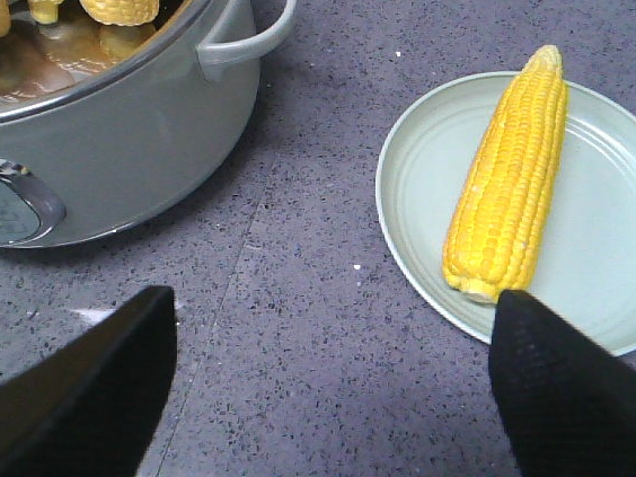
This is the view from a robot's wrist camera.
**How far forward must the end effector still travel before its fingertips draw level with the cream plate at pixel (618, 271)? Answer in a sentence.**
Along the gripper's pointing direction, the cream plate at pixel (618, 271) lies ahead of the fingertips by 0.198 m.

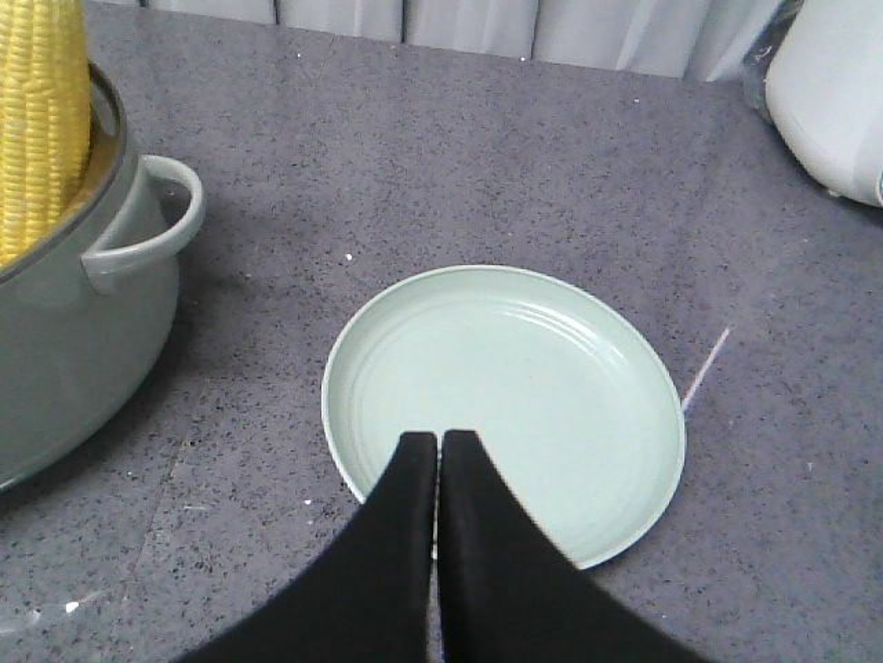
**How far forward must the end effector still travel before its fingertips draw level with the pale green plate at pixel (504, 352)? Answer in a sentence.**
Along the gripper's pointing direction, the pale green plate at pixel (504, 352) lies ahead of the fingertips by 0.282 m.

